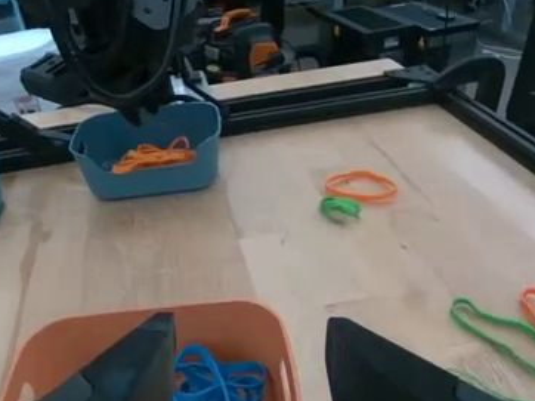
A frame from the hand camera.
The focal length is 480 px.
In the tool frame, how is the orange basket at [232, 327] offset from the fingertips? 3 mm to the right, 94 mm down, 166 mm forward
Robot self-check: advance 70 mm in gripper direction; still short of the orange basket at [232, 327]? Yep
